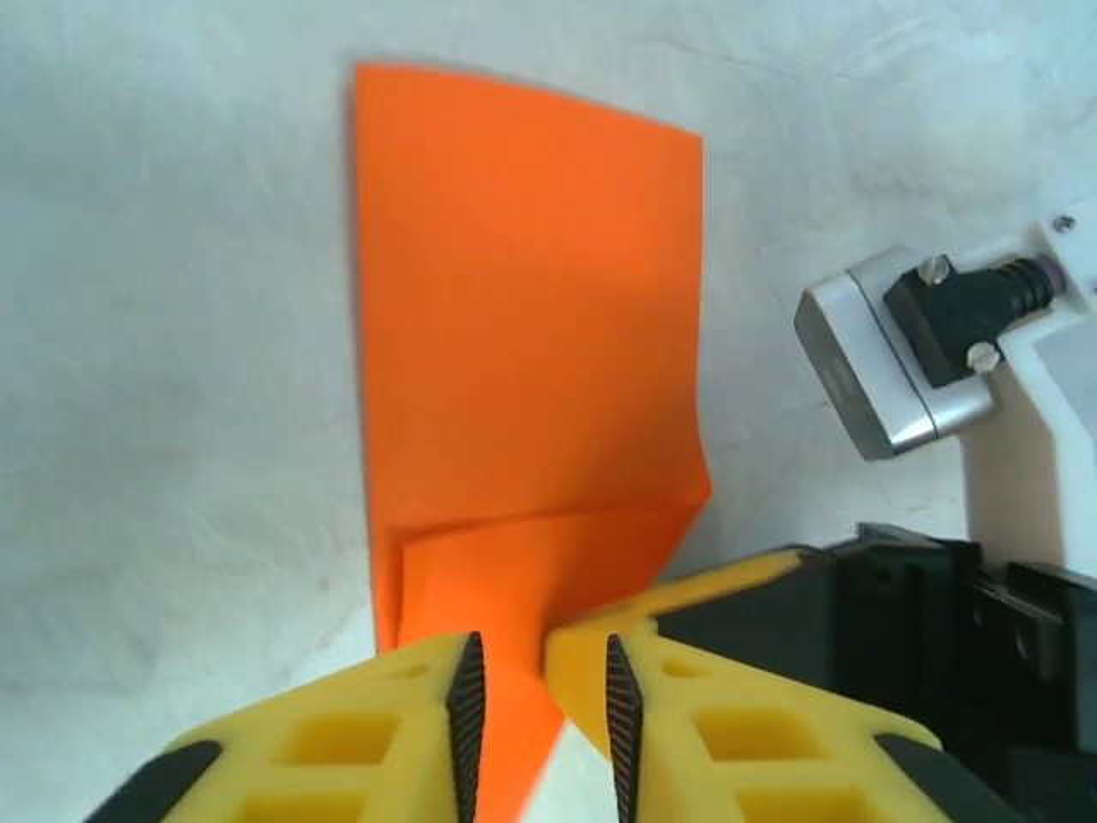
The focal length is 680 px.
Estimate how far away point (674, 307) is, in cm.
19.3
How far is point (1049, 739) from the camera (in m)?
0.099
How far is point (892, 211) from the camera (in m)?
0.253
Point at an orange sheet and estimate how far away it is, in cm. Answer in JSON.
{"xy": [532, 218], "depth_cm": 16.8}
